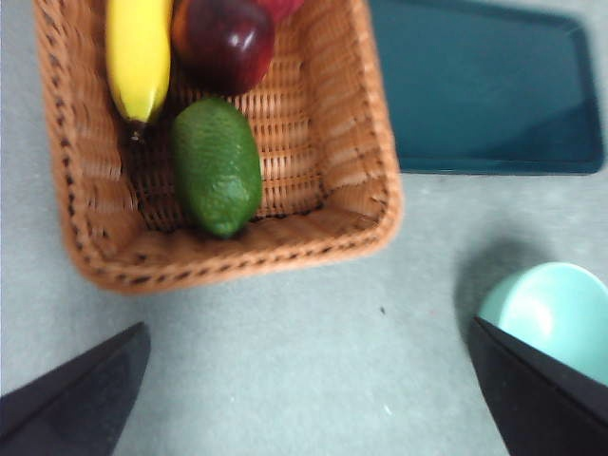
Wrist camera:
> Calculate the distance from the dark purple-red fruit @ [223, 43] to the wicker basket @ [372, 181]. Use inches.
4.9 inches
> Can you measure pixel [353, 191] to pixel [27, 169]? Use inches.
8.3 inches
> Estimate the distance that separates pixel [280, 176] and pixel [197, 379]. Use inches.
6.0 inches
> From pixel [3, 238], how far is the banana @ [139, 52]? Use inches.
5.6 inches
